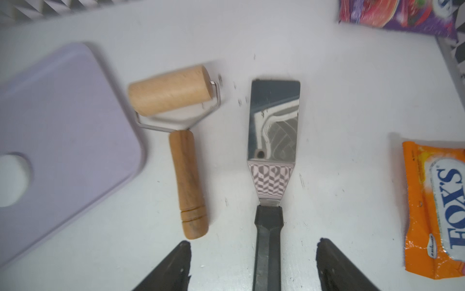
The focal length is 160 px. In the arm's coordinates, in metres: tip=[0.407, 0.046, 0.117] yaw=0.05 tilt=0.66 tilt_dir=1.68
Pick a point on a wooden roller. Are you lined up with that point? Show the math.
Wooden roller: pixel (186, 176)
Going straight down, the gripper lands at: (247, 213)
Gap right in the picture ~ -0.069 m
Gap up in the picture ~ 0.041 m
Picture right, in the arm's axes = (cos(yaw), sin(yaw)) = (cos(0.05), sin(0.05)) = (0.999, 0.050)
Picture up, in the arm's axes = (-sin(yaw), cos(yaw)) = (-0.050, 0.999)
Move = gap right * picture right + gap up * picture up = -0.069 * (0.999, 0.050) + 0.041 * (-0.050, 0.999) = (-0.071, 0.038) m
New position = tip + move = (0.407, 0.046) + (-0.071, 0.038) = (0.336, 0.084) m
Distance to move = sqrt((-0.071)**2 + 0.038**2) = 0.081 m
Lined up (within 0.02 m)? 0.081 >= 0.02, so no
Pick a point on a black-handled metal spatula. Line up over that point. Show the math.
Black-handled metal spatula: pixel (274, 121)
Going straight down, the gripper lands at: (247, 213)
Gap right in the picture ~ 0.033 m
Gap up in the picture ~ 0.102 m
Picture right, in the arm's axes = (cos(yaw), sin(yaw)) = (cos(0.05), sin(0.05)) = (0.999, 0.050)
Picture up, in the arm's axes = (-sin(yaw), cos(yaw)) = (-0.050, 0.999)
Move = gap right * picture right + gap up * picture up = 0.033 * (0.999, 0.050) + 0.102 * (-0.050, 0.999) = (0.028, 0.104) m
New position = tip + move = (0.407, 0.046) + (0.028, 0.104) = (0.435, 0.150) m
Distance to move = sqrt(0.028**2 + 0.104**2) = 0.108 m
Lined up already (within 0.02 m)? 0.108 >= 0.02, so no
